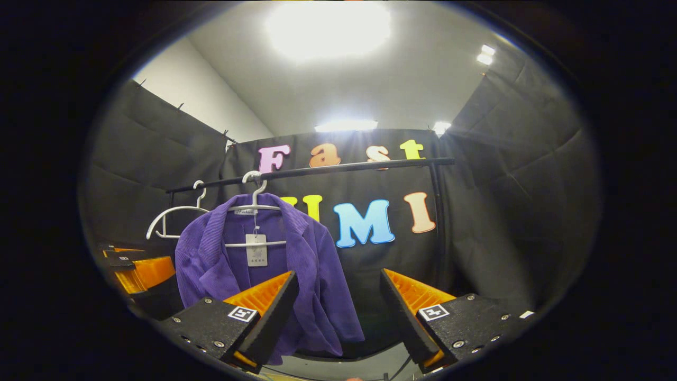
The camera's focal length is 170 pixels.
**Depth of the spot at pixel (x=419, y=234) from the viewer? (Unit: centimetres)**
93.3 cm

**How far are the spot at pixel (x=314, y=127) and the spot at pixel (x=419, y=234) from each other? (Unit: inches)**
96.0 in

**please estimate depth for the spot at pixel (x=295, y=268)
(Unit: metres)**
0.319 m

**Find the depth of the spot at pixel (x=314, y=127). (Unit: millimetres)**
2597 mm

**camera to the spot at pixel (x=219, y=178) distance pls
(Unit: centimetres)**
110.8 cm

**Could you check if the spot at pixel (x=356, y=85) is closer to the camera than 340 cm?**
yes

